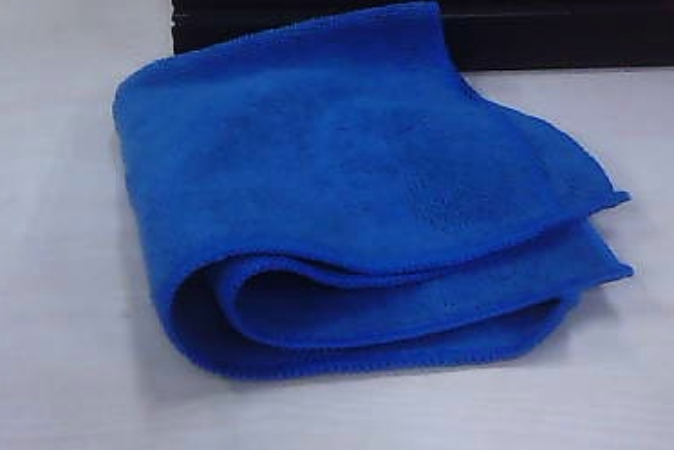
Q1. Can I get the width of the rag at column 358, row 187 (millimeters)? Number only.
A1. 163

